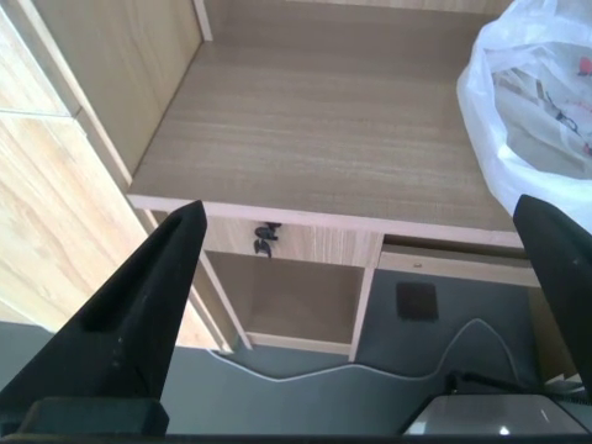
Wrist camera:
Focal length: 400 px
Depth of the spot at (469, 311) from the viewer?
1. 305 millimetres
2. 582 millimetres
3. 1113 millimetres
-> 3.
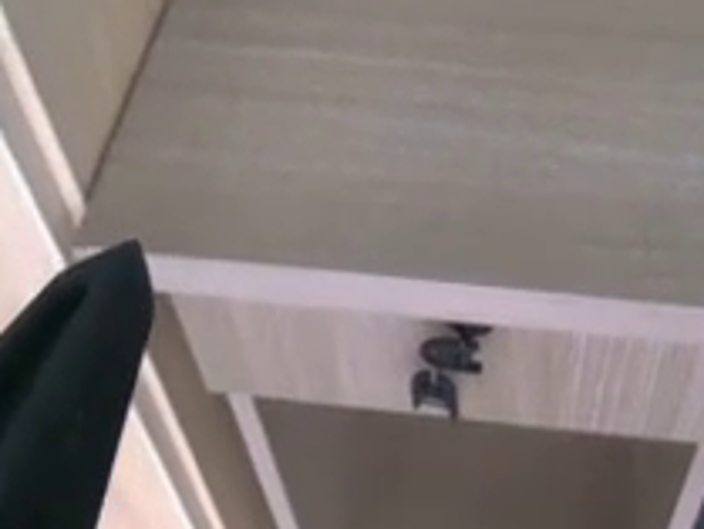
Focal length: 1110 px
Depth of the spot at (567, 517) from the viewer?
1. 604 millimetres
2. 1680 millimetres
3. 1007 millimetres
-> 3.
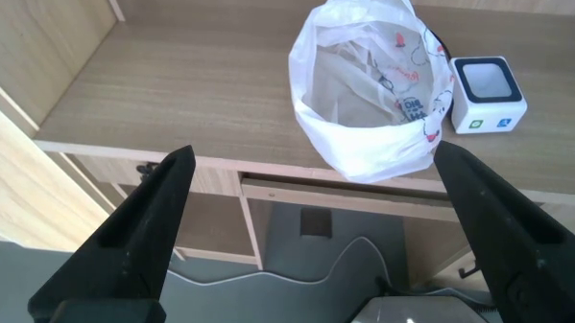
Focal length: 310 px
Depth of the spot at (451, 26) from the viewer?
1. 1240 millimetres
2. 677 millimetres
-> 2.
